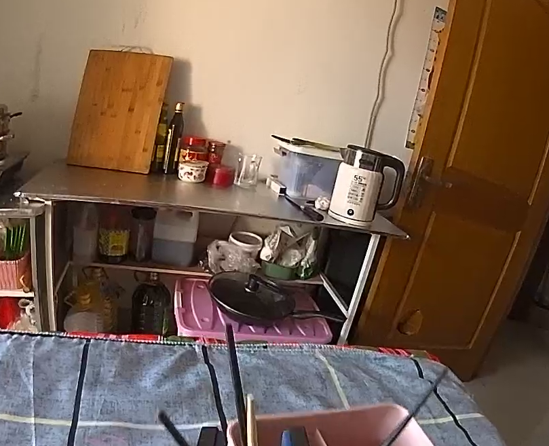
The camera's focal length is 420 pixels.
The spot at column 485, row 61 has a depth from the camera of 1.326 meters.
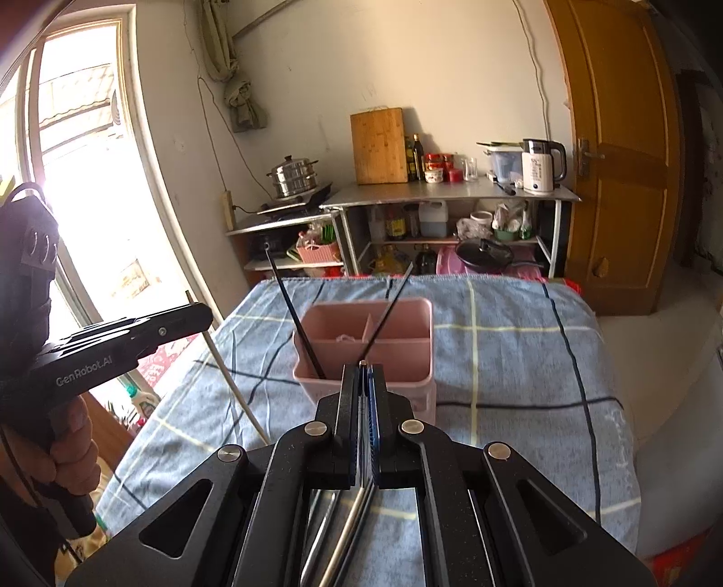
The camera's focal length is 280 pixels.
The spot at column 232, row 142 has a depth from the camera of 1.395 meters.
